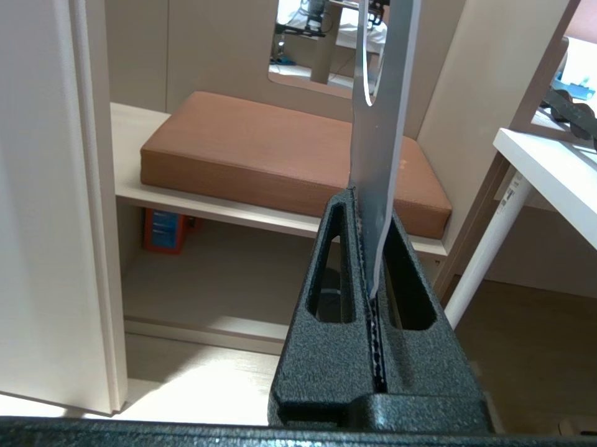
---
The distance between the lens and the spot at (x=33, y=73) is 51 centimeters.
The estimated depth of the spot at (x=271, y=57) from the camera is 117 centimeters.
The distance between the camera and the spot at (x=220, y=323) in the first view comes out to 110 centimeters.
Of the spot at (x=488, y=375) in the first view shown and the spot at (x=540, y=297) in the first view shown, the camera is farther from the spot at (x=540, y=297) in the first view shown.
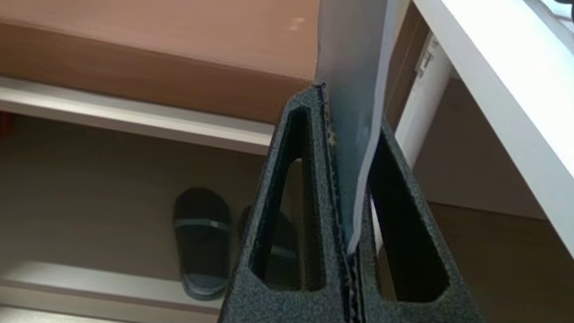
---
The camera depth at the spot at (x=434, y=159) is 151 centimeters.
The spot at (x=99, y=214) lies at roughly 121 centimeters from the camera.
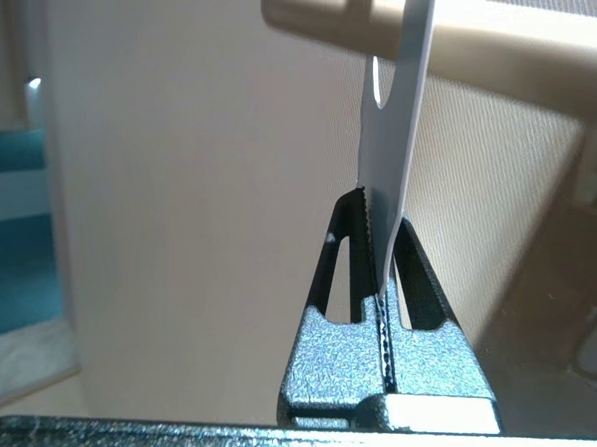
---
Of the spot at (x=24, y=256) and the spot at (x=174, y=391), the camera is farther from the spot at (x=24, y=256).
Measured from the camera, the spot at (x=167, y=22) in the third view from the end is 113 centimeters away.
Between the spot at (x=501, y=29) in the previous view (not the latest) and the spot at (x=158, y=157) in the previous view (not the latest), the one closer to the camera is the spot at (x=501, y=29) in the previous view (not the latest).
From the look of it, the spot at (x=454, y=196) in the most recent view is 17 centimeters from the camera.
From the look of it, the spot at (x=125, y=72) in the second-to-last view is 88 centimeters from the camera.
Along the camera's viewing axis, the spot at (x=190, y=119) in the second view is 91 centimeters out.
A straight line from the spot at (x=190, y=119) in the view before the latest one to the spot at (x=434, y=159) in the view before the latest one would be 79 centimeters long.
